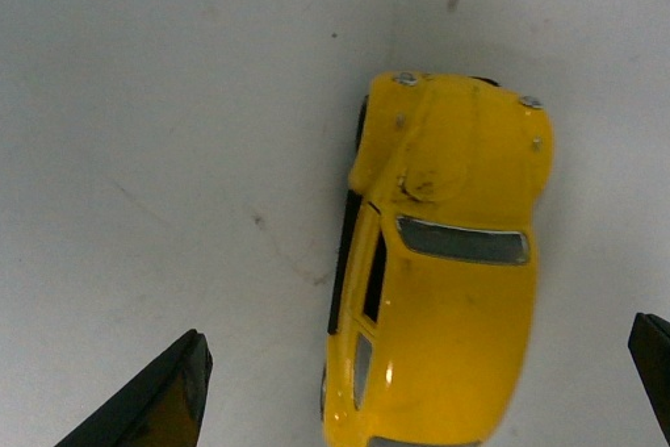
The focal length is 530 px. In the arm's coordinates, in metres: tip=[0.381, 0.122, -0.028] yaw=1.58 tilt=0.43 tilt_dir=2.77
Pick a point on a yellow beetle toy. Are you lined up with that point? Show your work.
Yellow beetle toy: at (440, 276)
Going straight down, the gripper lands at: (394, 332)
Offset right in the image ~ 0.009 m
Offset up in the image ~ 0.011 m
Image right, in the arm's axes = (cos(yaw), sin(yaw)) = (cos(1.58), sin(1.58)) = (-0.009, 1.000)
Image up, in the arm's axes = (-sin(yaw), cos(yaw)) = (-1.000, -0.009)
Move = offset right * image right + offset up * image up = 0.009 * (-0.009, 1.000) + 0.011 * (-1.000, -0.009) = (-0.011, 0.009) m
Goal = tip + move = (0.381, 0.122) + (-0.011, 0.009) = (0.370, 0.131) m
Distance to move = sqrt((-0.011)**2 + 0.009**2) = 0.014 m
Lined up (within 0.02 m)? 0.014 < 0.02, so yes
